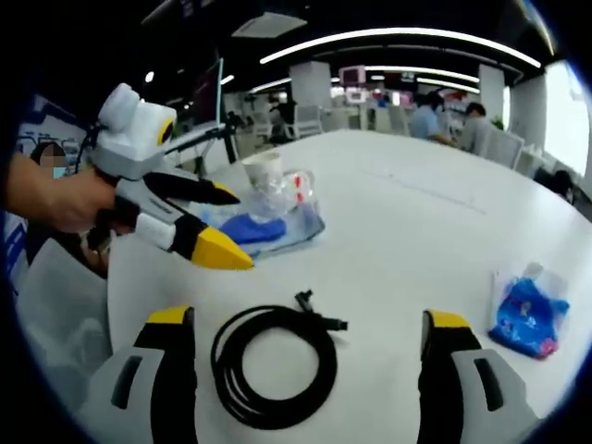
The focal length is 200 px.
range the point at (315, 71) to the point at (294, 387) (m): 6.21
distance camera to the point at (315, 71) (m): 4.35
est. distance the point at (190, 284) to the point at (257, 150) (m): 4.00
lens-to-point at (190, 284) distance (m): 0.21
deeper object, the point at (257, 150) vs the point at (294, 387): point at (257, 150)
